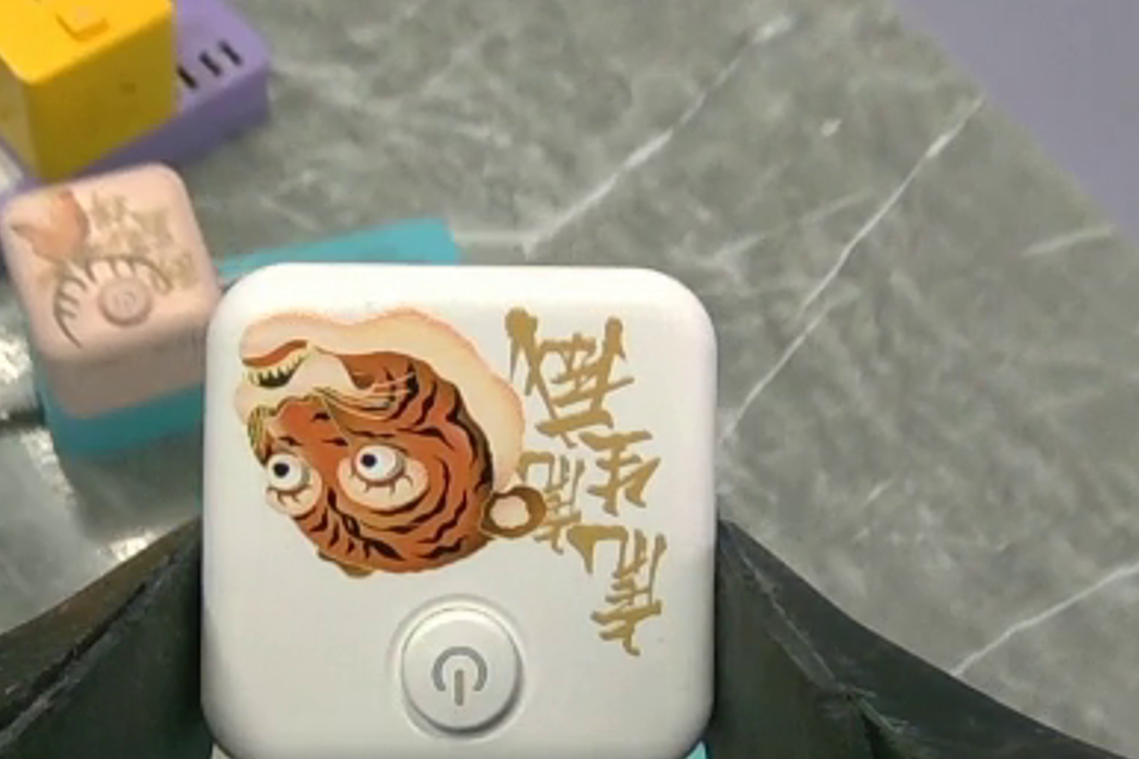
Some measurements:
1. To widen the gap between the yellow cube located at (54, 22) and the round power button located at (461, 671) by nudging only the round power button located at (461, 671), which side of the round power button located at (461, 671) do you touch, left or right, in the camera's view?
Left
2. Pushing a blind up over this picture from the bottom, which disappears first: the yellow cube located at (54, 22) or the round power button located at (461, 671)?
The round power button
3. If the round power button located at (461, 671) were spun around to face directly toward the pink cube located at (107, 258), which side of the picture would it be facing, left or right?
Left
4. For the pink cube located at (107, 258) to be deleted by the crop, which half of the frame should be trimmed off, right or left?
Left
